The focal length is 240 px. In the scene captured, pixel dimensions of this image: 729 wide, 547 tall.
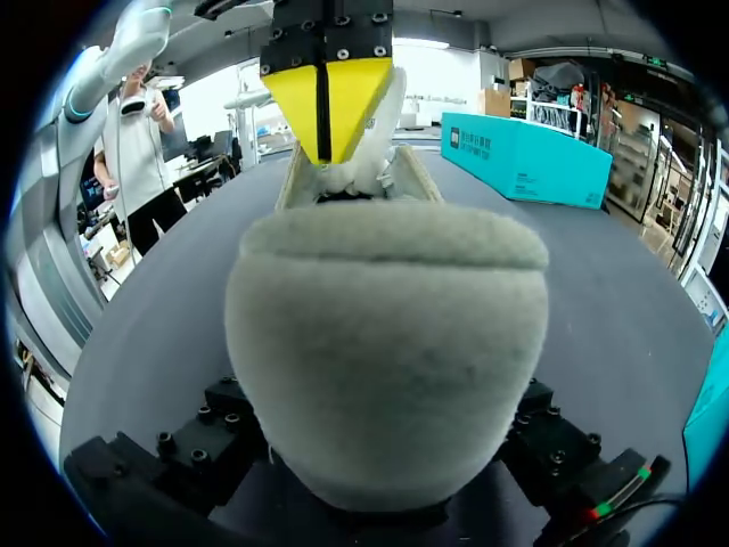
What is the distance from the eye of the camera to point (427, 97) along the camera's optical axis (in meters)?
2.96

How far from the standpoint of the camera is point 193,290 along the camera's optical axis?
198mm

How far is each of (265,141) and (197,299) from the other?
435.2 cm

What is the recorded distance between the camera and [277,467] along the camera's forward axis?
3.44 inches

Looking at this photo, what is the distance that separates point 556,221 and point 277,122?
4562mm

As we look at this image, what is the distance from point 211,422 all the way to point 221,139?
246.1cm

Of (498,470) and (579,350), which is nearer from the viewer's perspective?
(498,470)

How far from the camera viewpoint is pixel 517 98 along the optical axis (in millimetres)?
2718

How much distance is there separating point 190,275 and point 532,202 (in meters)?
0.53

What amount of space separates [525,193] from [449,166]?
0.23 m

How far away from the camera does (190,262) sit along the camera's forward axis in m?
0.24

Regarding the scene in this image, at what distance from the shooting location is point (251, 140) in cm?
157.9

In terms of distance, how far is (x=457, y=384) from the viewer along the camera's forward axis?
0.141ft

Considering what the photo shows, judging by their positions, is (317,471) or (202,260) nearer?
(317,471)

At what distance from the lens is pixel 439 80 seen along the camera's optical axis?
10.361 ft

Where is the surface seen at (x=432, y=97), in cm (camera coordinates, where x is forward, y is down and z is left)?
(296.5, -295.4, -83.7)

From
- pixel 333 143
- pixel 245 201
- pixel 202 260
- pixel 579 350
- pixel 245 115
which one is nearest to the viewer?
pixel 333 143

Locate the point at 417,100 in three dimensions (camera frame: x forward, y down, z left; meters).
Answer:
(3.038, -2.904, -0.599)

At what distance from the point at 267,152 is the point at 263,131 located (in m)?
3.37

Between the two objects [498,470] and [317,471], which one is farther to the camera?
[498,470]

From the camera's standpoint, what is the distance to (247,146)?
5.265 ft

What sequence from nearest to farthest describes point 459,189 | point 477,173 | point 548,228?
point 548,228 → point 459,189 → point 477,173

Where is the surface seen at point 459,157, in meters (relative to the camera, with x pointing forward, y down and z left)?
(0.502, -0.297, -0.192)
